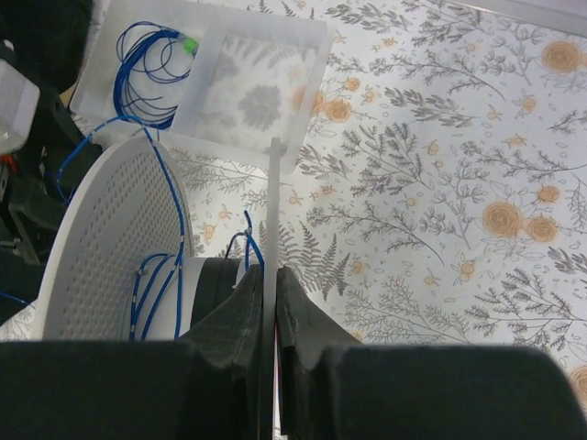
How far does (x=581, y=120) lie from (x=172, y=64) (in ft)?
1.633

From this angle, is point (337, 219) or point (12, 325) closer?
point (337, 219)

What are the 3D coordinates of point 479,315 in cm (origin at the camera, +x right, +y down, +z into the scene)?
(19.6, 10.2, 42.8)

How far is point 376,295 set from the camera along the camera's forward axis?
446 millimetres

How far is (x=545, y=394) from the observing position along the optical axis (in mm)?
32

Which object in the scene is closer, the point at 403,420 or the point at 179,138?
the point at 403,420

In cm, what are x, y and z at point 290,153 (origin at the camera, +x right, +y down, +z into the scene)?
(-0.5, -8.2, 49.0)

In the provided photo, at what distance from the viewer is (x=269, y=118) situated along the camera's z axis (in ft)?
1.648

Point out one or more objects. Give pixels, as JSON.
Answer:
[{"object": "clear tray", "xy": [297, 101]}]

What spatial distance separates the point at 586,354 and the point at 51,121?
525mm

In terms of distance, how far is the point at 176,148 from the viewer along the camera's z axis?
514 millimetres

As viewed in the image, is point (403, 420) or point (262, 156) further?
point (262, 156)

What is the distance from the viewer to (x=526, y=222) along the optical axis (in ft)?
1.439

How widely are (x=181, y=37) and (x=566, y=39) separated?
46.8 centimetres

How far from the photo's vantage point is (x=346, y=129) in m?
0.486

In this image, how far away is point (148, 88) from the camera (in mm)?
529

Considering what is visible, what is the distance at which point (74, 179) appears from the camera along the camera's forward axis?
317mm

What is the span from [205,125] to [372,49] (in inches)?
9.10
